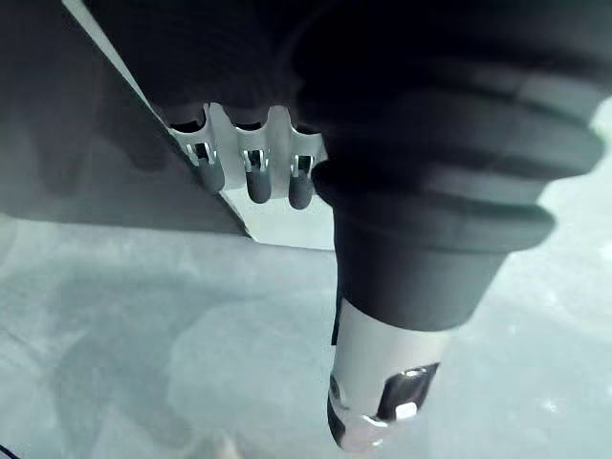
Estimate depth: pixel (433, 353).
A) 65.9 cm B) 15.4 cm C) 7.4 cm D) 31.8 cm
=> C)
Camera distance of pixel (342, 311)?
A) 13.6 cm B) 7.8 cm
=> B)
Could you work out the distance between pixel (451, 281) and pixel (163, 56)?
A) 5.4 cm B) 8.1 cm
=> B)
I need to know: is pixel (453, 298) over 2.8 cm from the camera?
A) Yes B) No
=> A)
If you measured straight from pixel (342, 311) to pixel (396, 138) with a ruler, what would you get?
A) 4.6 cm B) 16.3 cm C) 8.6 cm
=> A)
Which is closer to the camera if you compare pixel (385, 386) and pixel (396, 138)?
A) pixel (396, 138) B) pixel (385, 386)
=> A)
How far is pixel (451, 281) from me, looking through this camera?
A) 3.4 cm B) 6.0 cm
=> B)
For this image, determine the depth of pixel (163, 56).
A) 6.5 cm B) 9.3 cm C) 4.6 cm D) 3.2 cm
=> A)
